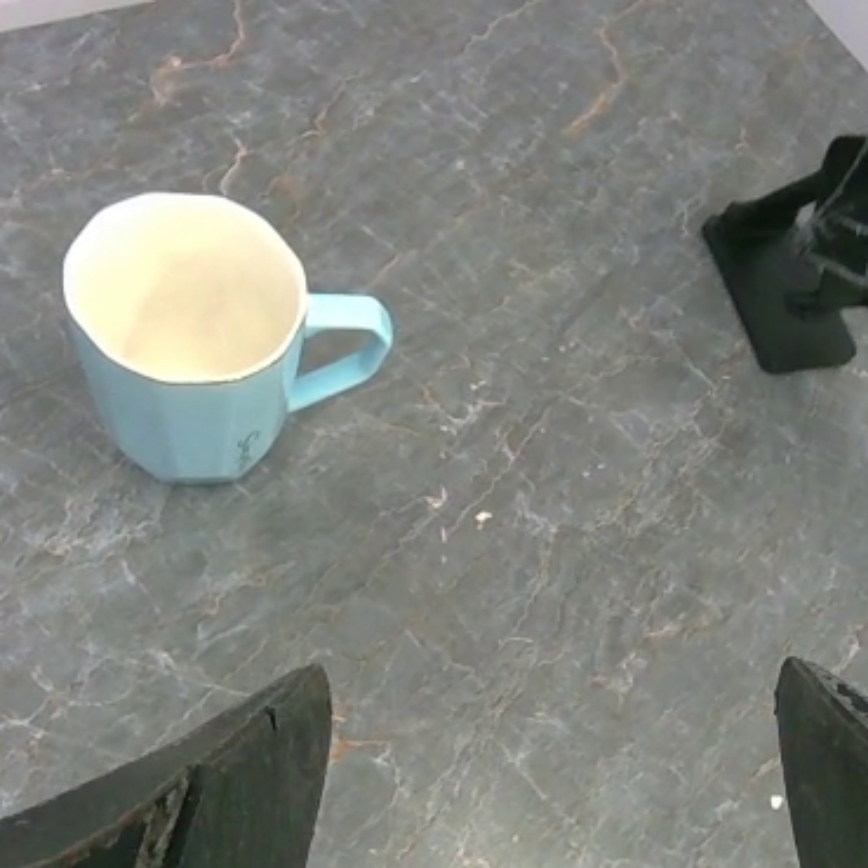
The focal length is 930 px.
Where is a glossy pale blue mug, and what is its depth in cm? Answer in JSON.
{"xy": [191, 304], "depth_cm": 36.9}
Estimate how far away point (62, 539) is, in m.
0.392
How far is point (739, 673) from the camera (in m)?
0.479
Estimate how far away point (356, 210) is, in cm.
50.3
